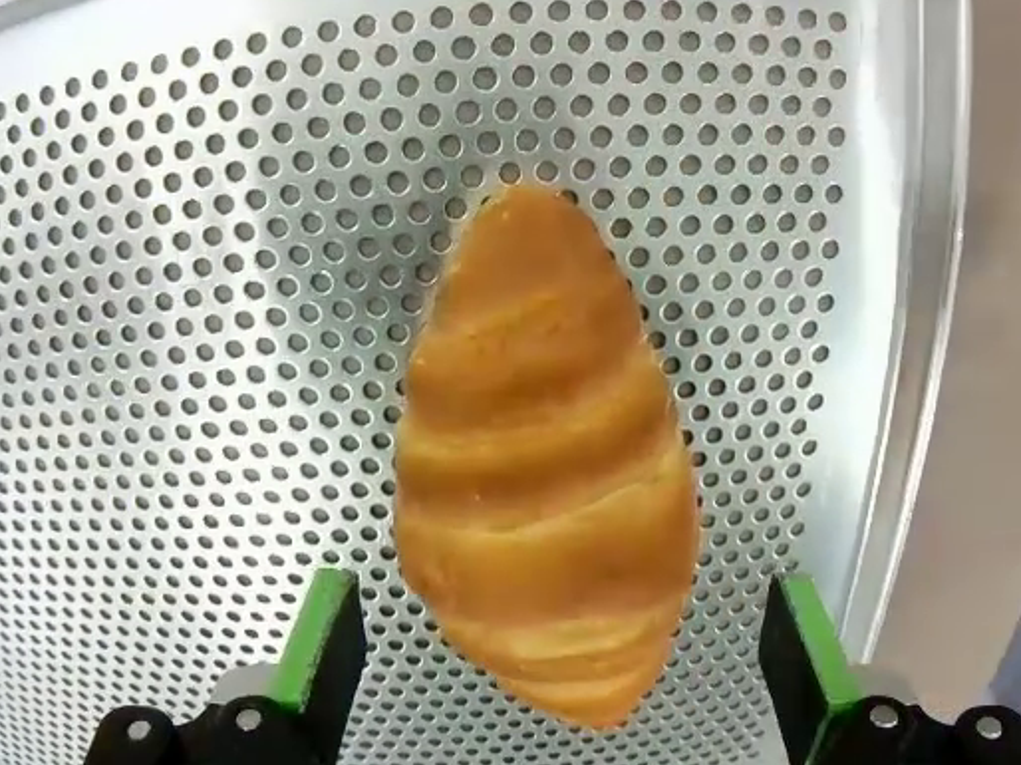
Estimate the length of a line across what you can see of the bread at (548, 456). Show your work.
Actual size ≈ 6.3 cm
Endpoints: (395, 452), (689, 460)
Size in pixels = √((689 − 395)² + (460 − 452)²) = 294 px
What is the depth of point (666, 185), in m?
0.156
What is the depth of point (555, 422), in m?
0.137
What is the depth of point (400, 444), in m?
0.153
